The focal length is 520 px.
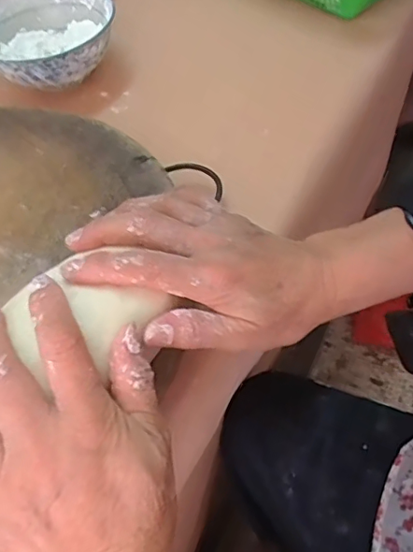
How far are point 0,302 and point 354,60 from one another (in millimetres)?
499

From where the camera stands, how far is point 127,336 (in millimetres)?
260

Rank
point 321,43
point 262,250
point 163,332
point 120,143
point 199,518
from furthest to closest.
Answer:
point 321,43
point 199,518
point 120,143
point 262,250
point 163,332

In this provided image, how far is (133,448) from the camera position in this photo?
24.2cm

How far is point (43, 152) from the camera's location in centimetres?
43.9

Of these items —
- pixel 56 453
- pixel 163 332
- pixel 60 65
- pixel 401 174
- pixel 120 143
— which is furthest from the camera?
pixel 401 174

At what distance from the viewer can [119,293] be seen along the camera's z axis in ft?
0.901

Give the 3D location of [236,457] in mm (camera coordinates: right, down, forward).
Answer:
(33, 191, 583)

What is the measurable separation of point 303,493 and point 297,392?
9.3cm

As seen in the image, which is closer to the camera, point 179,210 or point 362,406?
point 179,210

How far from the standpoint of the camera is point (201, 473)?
550mm

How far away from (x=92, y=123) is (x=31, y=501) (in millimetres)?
314

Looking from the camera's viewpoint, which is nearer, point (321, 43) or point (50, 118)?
point (50, 118)

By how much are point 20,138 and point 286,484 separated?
1.301 ft

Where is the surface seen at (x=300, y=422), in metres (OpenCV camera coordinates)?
(0.093, 0.142, 0.530)

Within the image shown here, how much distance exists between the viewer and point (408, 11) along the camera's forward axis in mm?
620

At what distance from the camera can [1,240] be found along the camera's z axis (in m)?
0.390

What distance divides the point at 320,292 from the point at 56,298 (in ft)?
0.466

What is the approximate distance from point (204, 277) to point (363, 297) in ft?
0.311

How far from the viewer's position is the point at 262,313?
28.5 centimetres

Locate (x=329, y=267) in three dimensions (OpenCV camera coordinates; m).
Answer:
(0.071, -0.005, 0.301)

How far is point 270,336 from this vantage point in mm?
293

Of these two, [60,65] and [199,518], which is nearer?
[60,65]
